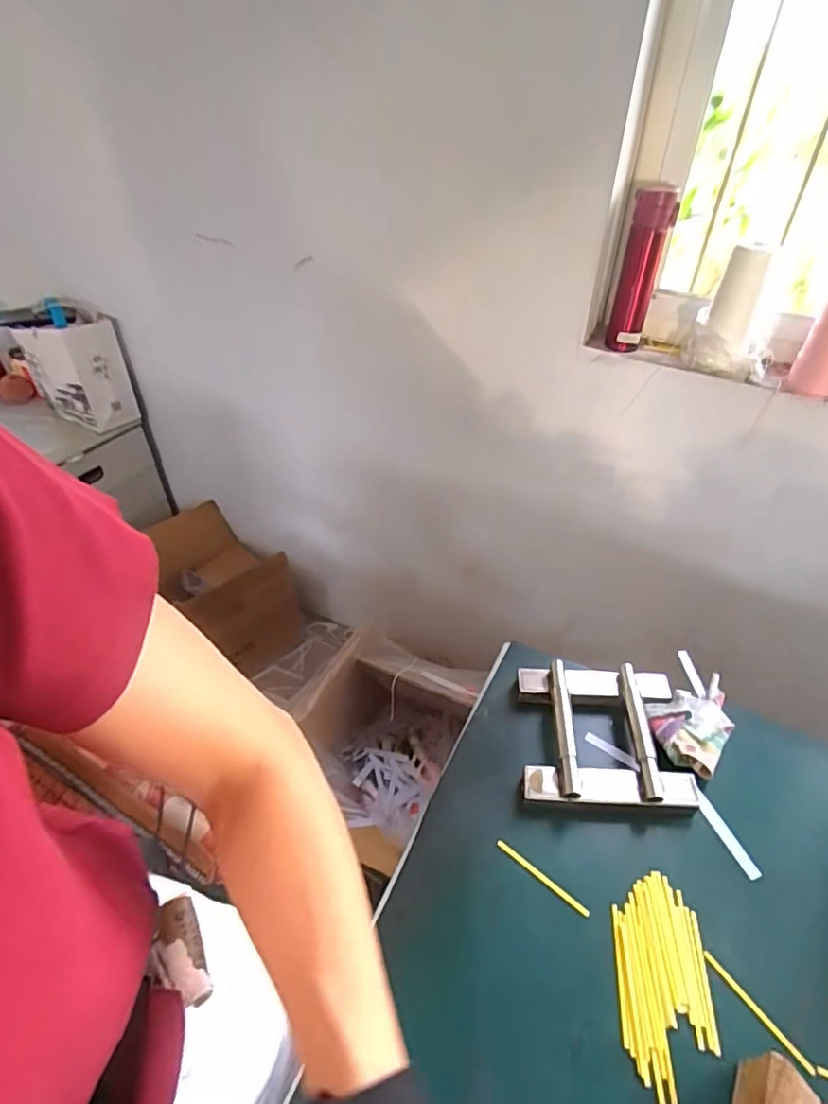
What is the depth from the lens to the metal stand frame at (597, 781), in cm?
68.1
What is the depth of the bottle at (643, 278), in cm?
87.1
